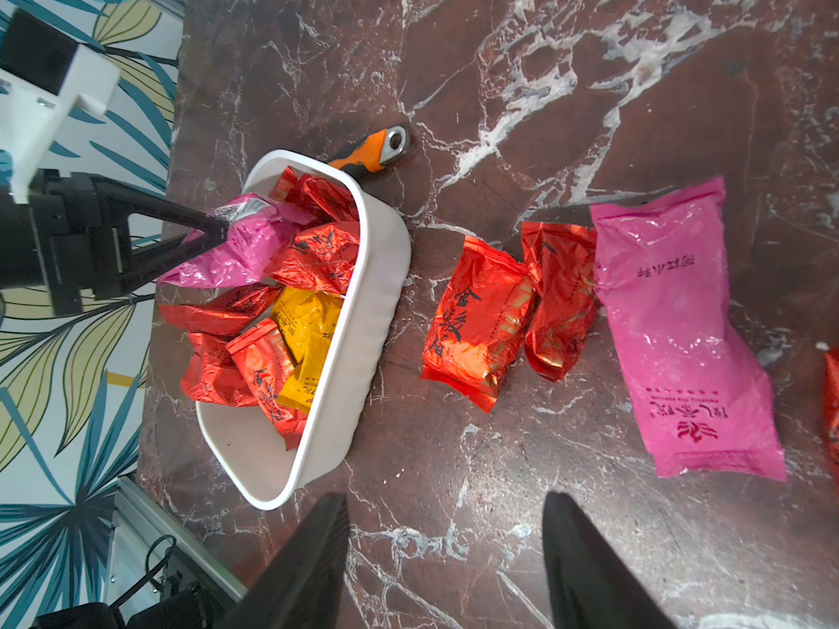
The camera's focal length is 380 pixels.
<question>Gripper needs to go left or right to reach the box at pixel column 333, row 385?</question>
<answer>Left</answer>
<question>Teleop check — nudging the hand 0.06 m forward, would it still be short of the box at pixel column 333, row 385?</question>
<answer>Yep</answer>
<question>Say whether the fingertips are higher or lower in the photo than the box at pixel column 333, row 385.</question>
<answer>Lower</answer>
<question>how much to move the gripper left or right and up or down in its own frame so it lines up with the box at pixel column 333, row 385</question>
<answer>Left by 0.077 m, down by 0.083 m</answer>
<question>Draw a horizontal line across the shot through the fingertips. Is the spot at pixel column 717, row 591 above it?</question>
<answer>Nope</answer>
